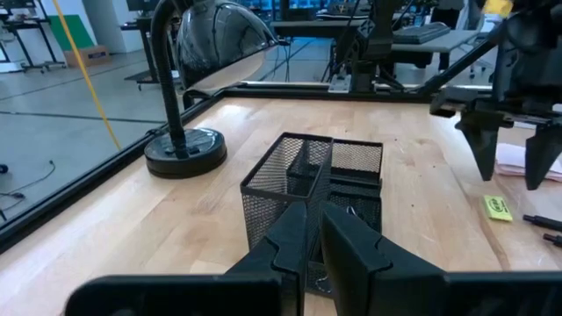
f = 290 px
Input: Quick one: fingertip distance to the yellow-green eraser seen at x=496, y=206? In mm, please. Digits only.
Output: 325
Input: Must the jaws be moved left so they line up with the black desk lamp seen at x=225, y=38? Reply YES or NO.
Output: YES.
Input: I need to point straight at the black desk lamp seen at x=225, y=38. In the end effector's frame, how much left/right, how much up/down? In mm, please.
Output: 74 to the left, 76 up
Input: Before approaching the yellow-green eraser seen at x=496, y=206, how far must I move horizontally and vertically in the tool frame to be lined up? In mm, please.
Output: 237 to the right, 107 down
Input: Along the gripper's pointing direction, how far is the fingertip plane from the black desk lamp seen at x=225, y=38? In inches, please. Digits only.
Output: 9.4
